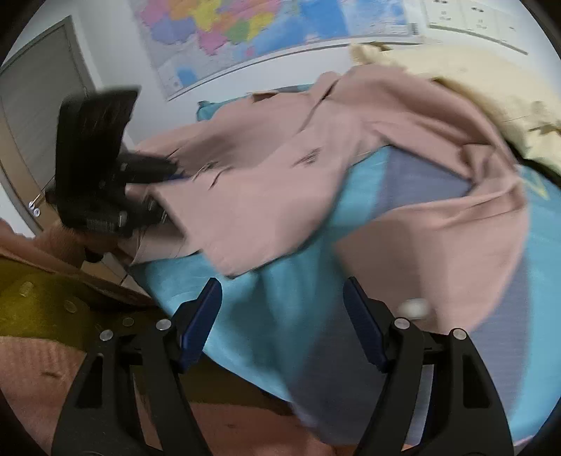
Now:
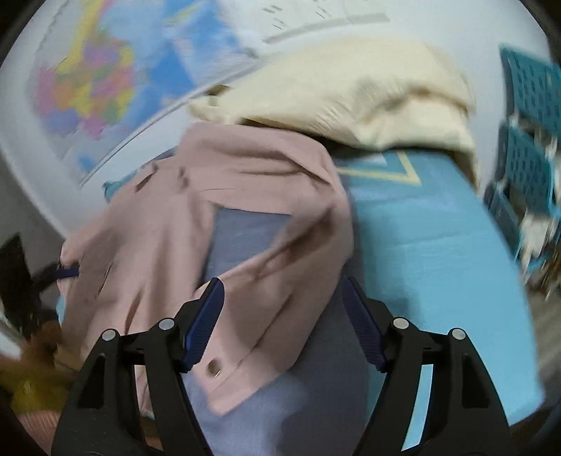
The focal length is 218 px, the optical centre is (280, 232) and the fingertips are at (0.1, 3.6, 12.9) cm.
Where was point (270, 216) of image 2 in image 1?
[444, 173]
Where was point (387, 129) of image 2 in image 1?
[536, 147]
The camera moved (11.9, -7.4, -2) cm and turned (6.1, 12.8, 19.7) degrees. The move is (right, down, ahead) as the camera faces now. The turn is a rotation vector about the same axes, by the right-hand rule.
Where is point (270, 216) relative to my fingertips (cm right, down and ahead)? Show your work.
Match in image 1: (444, 173)
Lens distortion: too large to triangulate
Depth by eye ≈ 26.6 cm
Right of the camera = (x - centre x) × depth / focal length = (270 - 280) × 26.6 / 218 = -1.2 cm
Down from the camera = (y - centre y) × depth / focal length = (216 - 232) × 26.6 / 218 = -2.0 cm
From the fingertips = (right, down, depth) - fingertips = (-1.2, -2.0, 26.6) - (0.1, 3.6, 12.9) = (-1.3, -5.6, 13.7) cm
Would closing now pinch that exact spot? no
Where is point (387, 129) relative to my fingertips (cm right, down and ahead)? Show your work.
Match in image 1: (536, 147)
Lens distortion: too large to triangulate
Depth by eye ≈ 19.4 cm
Right of the camera ≈ 11.5 cm
Down from the camera ≈ -11.0 cm
From the fingertips = (right, down, depth) - fingertips = (11.5, -11.0, 19.4) - (0.1, 3.6, 12.9) = (11.4, -14.6, 6.5) cm
Would closing now pinch that exact spot? no
